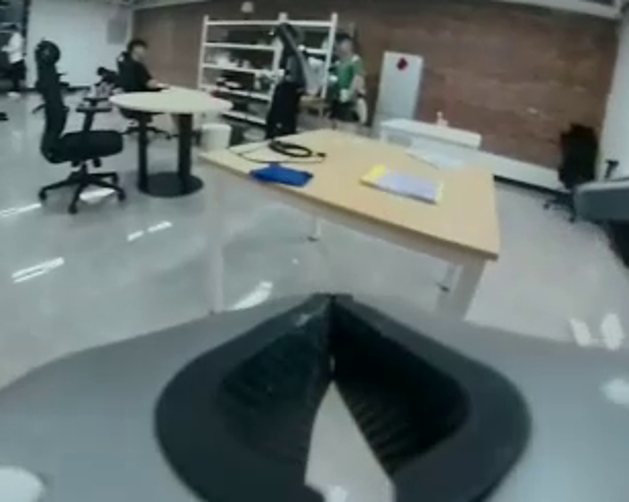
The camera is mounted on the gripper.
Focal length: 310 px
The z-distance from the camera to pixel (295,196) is 35 inches.
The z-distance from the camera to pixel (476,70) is 132 inches.
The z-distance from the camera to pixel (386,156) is 54 inches.
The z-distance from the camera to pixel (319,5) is 155 inches.
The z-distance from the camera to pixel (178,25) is 200 inches.
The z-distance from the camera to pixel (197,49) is 203 inches.
